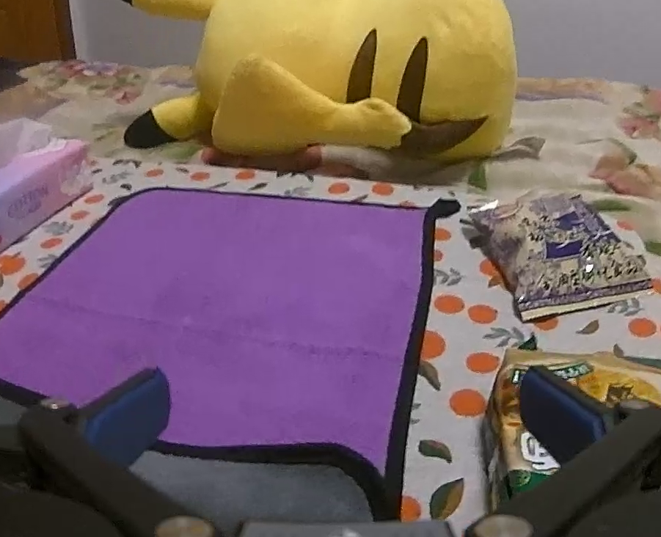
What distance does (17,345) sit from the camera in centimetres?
32.3

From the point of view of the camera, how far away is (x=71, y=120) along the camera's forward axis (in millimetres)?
766

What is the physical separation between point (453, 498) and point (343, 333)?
13.3cm

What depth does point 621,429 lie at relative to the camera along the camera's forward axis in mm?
78

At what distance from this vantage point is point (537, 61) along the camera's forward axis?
4.813 ft

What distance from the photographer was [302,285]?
1.247 ft

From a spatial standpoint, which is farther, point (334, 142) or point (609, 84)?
point (609, 84)

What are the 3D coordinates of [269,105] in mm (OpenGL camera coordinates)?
(-61, 162, -524)

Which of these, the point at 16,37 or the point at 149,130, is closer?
the point at 149,130

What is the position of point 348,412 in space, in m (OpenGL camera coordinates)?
(0.009, -0.077, -0.285)

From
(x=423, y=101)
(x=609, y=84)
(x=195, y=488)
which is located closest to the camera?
(x=195, y=488)

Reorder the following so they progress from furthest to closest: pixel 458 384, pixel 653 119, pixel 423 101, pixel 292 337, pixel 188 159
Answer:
pixel 653 119, pixel 188 159, pixel 423 101, pixel 292 337, pixel 458 384

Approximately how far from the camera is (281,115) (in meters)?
0.532

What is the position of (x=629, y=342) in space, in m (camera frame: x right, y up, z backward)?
(0.199, -0.052, -0.323)

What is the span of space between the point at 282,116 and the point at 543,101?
45.3 cm

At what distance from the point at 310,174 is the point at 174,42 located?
1.488 meters

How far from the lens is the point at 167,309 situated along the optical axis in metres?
0.359

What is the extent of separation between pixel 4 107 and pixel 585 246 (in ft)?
2.861

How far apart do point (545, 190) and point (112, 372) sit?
18.12 inches

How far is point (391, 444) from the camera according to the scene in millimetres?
266

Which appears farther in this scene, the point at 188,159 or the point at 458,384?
the point at 188,159

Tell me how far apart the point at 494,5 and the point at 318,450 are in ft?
1.641

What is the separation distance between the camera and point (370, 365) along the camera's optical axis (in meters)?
0.314
